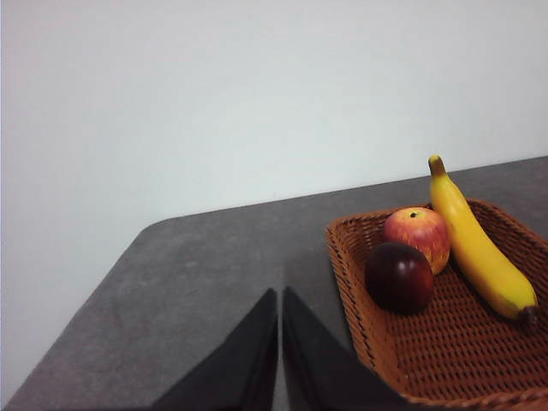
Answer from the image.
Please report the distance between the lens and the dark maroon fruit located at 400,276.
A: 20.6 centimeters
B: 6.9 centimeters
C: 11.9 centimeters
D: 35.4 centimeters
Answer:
D
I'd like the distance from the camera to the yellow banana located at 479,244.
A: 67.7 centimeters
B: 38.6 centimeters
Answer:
B
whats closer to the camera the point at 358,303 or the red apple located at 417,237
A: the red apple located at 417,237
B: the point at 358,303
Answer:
B
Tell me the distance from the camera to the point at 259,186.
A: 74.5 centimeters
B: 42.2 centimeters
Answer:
A
